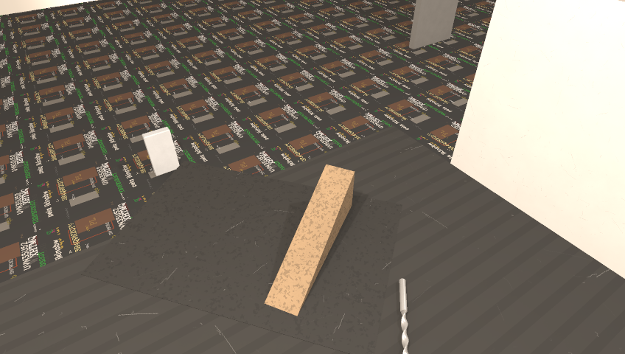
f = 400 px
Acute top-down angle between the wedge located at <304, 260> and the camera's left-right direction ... 67°
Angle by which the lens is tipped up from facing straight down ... 50°
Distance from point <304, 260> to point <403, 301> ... 12.0 cm
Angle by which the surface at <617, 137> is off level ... 90°
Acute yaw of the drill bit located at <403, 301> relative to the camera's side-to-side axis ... 82°
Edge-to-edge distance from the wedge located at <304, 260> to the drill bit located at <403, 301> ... 9.1 cm
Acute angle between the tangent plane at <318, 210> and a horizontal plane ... 18°
